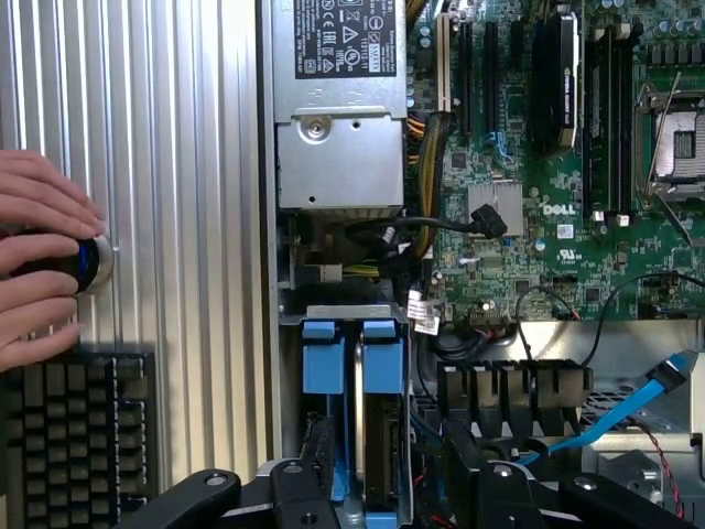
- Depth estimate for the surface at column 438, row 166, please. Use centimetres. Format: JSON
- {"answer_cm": 28.1}
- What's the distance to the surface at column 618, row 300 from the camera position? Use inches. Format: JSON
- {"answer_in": 14.2}
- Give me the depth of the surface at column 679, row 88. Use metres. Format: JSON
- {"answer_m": 0.350}
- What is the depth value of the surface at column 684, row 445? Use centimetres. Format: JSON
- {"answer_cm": 28.3}
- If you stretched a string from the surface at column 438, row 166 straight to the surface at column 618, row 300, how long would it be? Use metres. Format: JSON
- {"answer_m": 0.207}
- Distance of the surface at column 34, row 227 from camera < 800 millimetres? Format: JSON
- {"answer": true}
